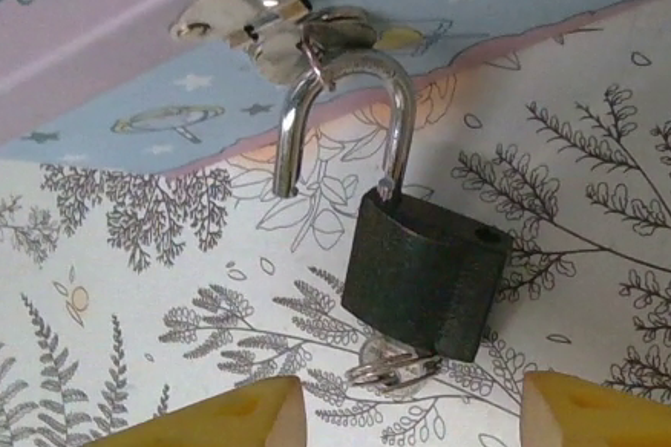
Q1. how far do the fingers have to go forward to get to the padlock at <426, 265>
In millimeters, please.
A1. About 25 mm.

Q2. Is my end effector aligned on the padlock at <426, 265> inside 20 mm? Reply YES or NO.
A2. YES.

